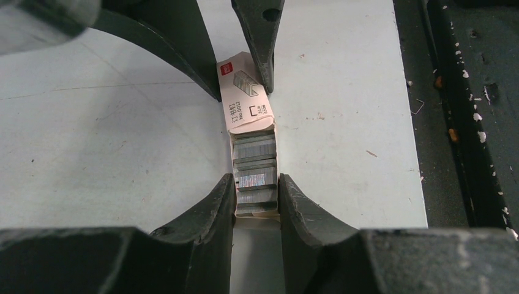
How far are the gripper fingertips from the dark rail located at (455,122)? (Unit: millimeters) Return JSON.
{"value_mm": 137}

